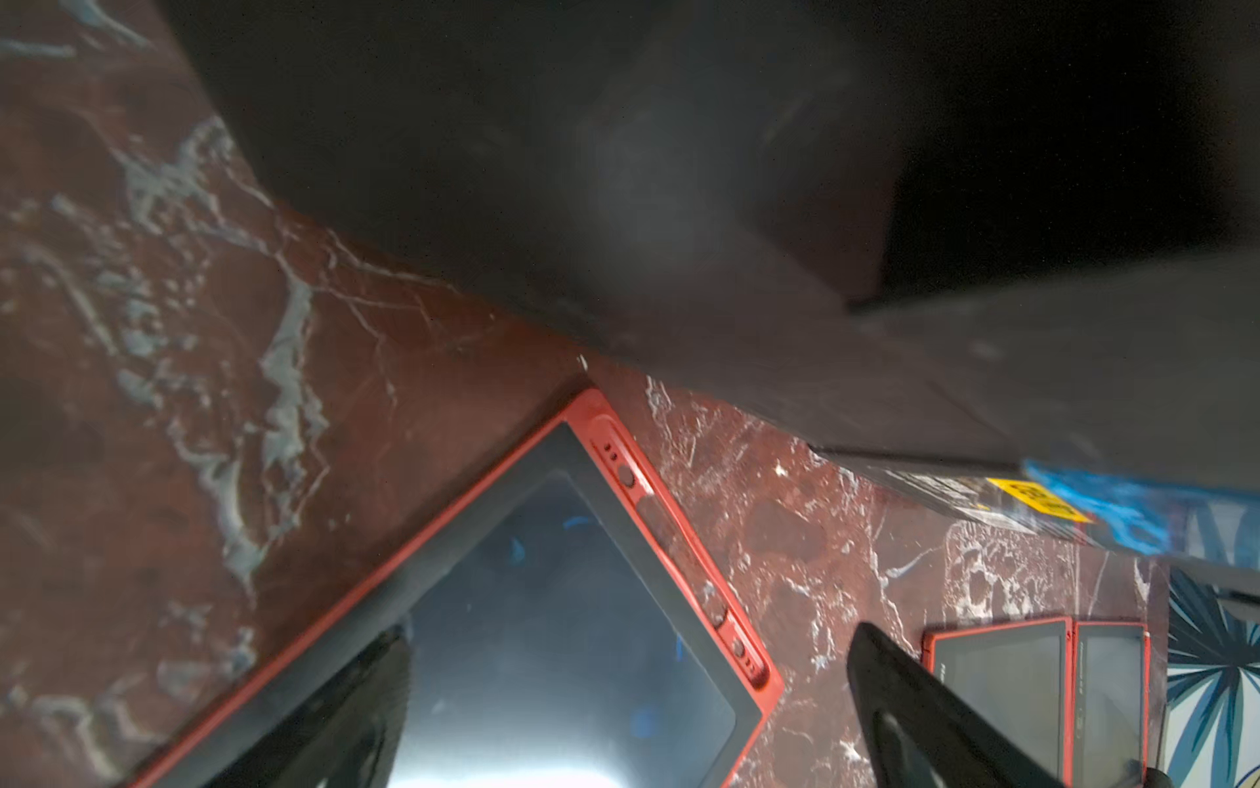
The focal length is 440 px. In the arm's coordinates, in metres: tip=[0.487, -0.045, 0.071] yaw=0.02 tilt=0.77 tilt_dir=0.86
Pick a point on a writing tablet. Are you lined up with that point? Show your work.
Writing tablet: at (545, 649)
Going straight down, the gripper lands at: (548, 582)
Error right in the image ≈ 0.000 m
Error up in the image ≈ -0.019 m
Image right, in the arm's axes = (cos(yaw), sin(yaw)) = (cos(0.02), sin(0.02)) = (1.000, 0.020)
Image up, in the arm's axes = (-sin(yaw), cos(yaw)) = (-0.020, 1.000)
Move = error right × image right + error up × image up = 0.000 × (1.000, 0.020) + (-0.019) × (-0.020, 1.000) = (0.000, -0.019) m
New position = tip + move = (0.487, -0.045) + (0.000, -0.019) = (0.487, -0.064) m
Length of the move = √(0.000² + (-0.019)²) = 0.019 m
Lined up (within 0.02 m)? 0.019 < 0.02, so yes
